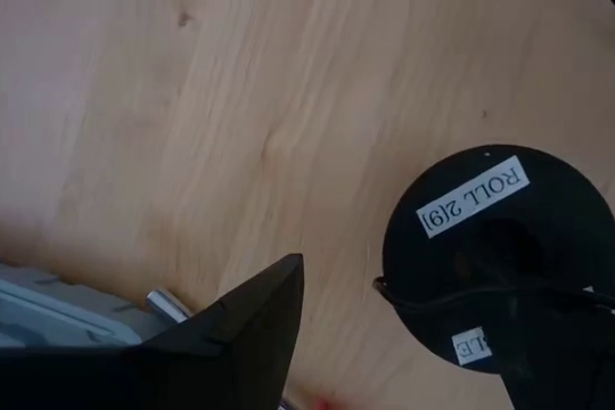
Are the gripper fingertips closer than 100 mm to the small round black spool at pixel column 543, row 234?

Yes.

